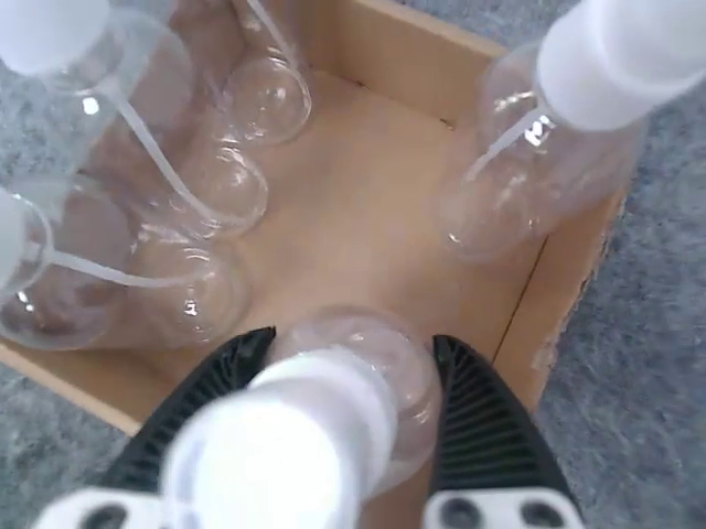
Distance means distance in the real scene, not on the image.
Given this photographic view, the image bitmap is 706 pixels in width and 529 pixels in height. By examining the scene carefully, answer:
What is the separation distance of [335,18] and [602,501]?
0.206 meters

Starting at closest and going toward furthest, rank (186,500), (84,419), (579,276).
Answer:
(186,500), (579,276), (84,419)

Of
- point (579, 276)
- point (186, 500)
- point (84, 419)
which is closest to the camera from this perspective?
point (186, 500)

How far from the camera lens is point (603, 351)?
19.3cm

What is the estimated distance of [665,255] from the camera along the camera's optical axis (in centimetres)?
19.9

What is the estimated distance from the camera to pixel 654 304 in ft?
0.641

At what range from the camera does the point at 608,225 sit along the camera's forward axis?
14.5 cm

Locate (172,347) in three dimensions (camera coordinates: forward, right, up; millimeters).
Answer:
(205, -79, -34)

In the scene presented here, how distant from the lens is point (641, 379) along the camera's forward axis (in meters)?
0.190

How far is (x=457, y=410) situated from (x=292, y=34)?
0.553 feet

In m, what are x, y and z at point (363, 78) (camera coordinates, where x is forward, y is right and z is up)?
(0.219, 0.000, 0.082)

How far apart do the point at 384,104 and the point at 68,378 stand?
162 mm

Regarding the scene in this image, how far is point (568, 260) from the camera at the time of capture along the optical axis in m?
0.159

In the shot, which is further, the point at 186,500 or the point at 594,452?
the point at 594,452

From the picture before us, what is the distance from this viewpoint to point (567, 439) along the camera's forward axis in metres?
0.187

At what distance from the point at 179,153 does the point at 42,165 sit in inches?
3.11

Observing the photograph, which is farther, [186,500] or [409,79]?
[409,79]

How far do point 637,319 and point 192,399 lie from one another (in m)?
0.169

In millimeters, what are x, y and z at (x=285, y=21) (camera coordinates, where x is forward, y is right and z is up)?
(197, -31, 97)

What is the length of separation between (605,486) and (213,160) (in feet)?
0.666

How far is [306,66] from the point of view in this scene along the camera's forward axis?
22.4cm

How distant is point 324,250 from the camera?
0.698 ft
